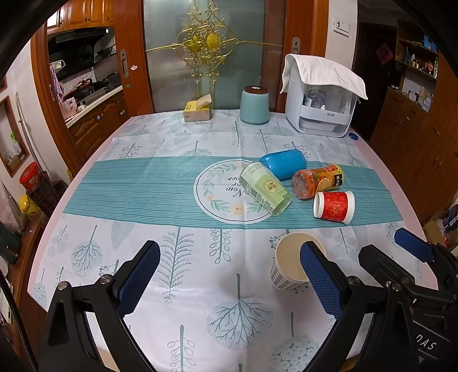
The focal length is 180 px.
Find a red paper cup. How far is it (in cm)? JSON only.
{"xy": [336, 207], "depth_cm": 29.7}
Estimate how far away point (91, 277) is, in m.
0.24
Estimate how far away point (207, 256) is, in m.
0.29
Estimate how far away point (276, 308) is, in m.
0.23
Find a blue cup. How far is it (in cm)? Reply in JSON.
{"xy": [283, 164], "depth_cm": 38.5}
